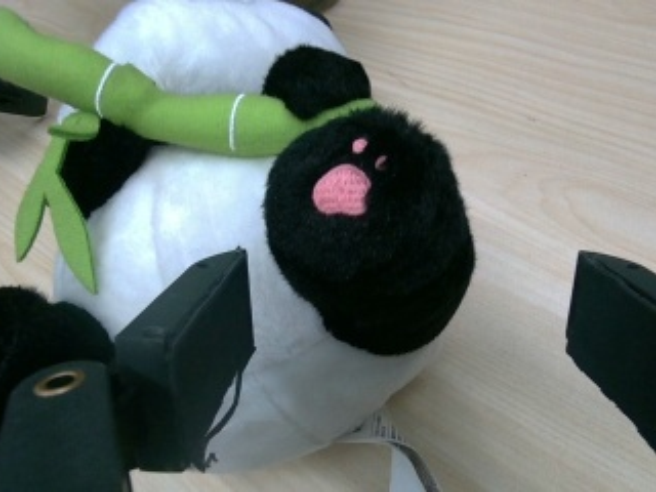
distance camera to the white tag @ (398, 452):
0.181 metres
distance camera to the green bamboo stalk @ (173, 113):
0.140 metres
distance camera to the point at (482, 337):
0.198 metres
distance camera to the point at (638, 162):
0.225 metres
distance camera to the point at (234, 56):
0.159 metres
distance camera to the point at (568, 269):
0.205 metres
